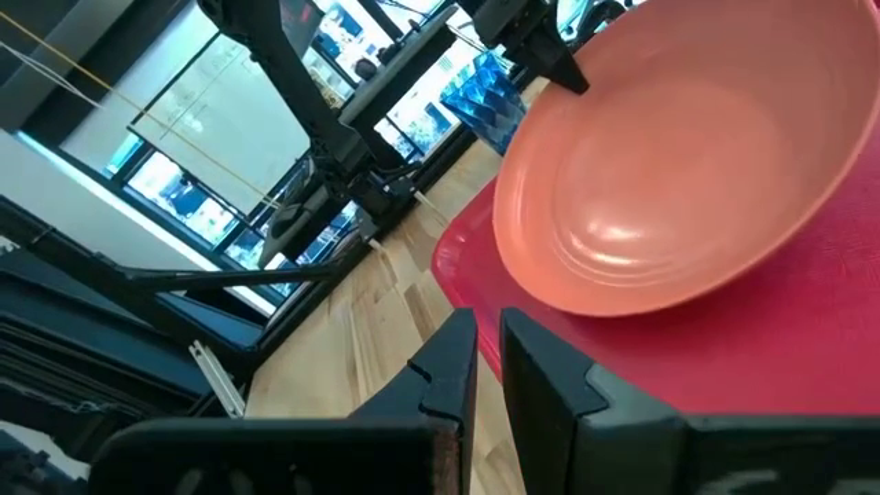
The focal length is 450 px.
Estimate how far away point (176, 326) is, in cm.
70.0
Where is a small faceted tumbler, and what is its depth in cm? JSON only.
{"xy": [481, 96], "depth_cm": 55.4}
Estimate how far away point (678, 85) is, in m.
0.302
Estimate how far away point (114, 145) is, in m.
3.046
